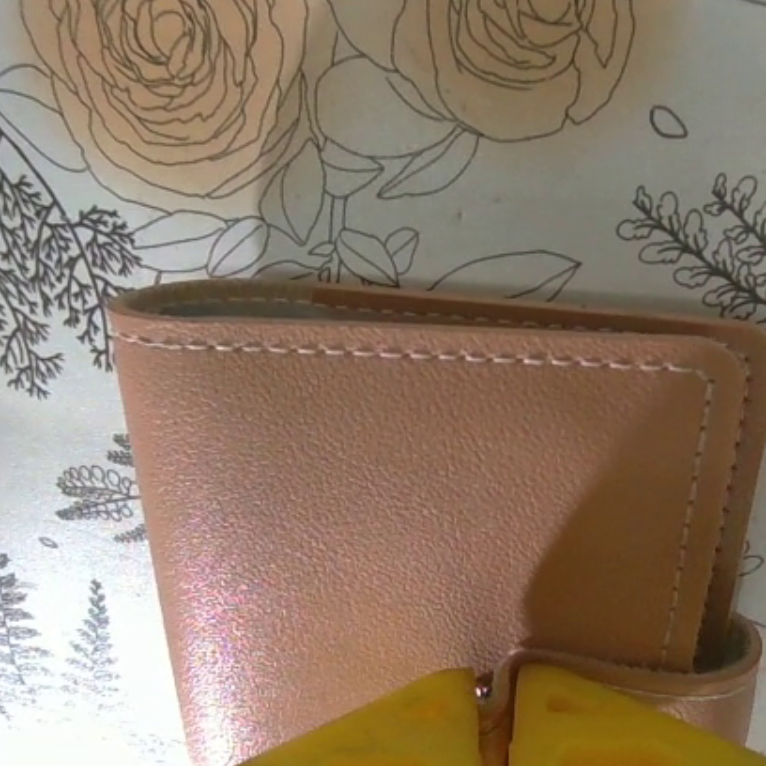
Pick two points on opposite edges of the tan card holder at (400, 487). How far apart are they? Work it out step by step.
True size: about 7.5 cm
Edges: (149, 532), (754, 489)
Size in the image = sqrt((754 - 149)^2 + (532 - 489)^2) = 607 px
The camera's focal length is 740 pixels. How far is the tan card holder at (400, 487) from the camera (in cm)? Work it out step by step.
Depth = focal length * true size / size in the image = 740 * 7.5 / 607 = 9.1 cm
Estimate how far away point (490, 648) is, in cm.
9.2
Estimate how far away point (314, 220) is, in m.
0.093
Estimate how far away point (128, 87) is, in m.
0.090
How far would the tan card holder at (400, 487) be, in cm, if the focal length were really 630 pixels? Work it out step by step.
Depth = focal length * true size / size in the image = 630 * 7.5 / 607 = 7.8 cm
